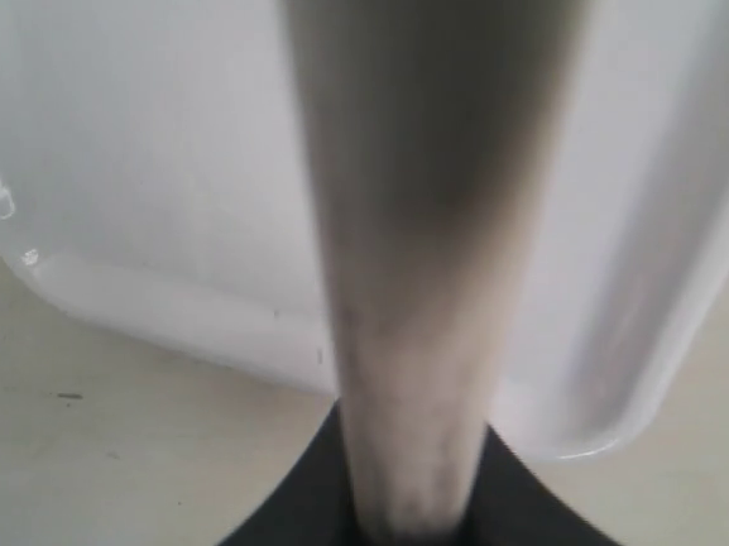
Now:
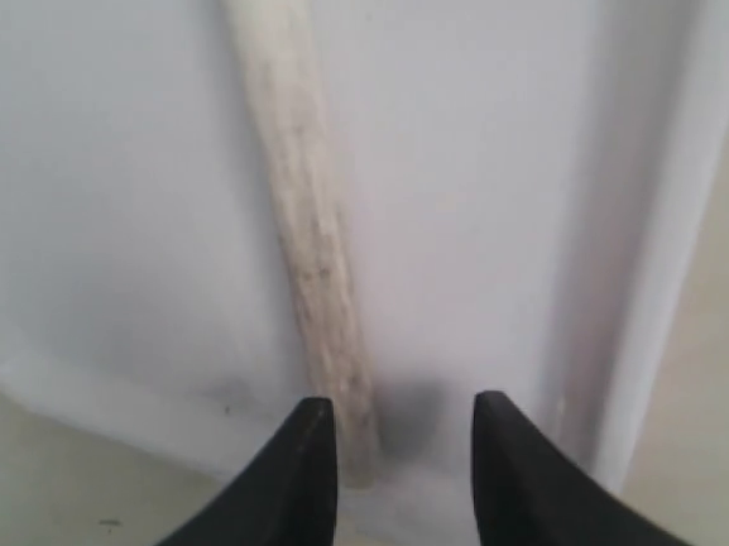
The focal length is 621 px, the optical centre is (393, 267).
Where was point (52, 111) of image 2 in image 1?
out of view
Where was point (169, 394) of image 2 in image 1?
[162, 267]
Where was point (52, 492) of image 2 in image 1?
[9, 360]
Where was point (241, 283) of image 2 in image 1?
[262, 161]
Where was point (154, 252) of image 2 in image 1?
[171, 119]
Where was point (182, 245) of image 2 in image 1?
[203, 115]
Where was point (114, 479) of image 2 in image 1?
[83, 350]
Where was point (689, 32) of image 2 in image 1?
out of view
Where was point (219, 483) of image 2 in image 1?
[199, 358]
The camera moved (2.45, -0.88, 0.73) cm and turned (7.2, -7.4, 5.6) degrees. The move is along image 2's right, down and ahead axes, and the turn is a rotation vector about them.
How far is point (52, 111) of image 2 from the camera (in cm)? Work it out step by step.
In image 1: out of view, so can't triangulate
Estimated depth ≈ 15.4 cm
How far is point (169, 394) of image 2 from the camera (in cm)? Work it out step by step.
In image 1: (162, 267)
Lens distortion: small
With the camera's turn undone = (162, 267) rotated by (-7.2, 7.4, -5.6) degrees = (253, 362)
Parallax in x = 253 − 169 = 84 px
Pixels from centre = 253 − 393 = -140 px
Depth = (focal length × move right − pixels from centre × move ahead) / parallax = (621 × 2.45 − (-140) × 0.73) / 84 = (1521.45 − (-102.2)) / 84 = 1623.65 / 84 = 19.3 cm
